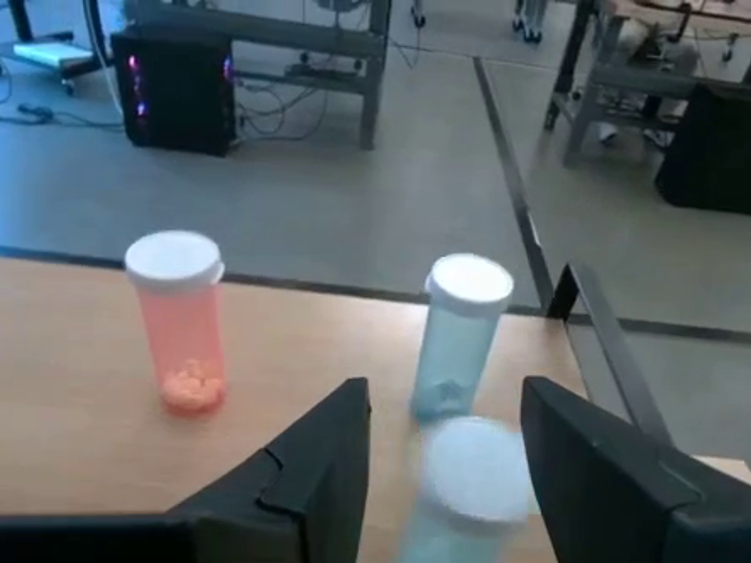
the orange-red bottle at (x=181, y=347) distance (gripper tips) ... 106 millimetres
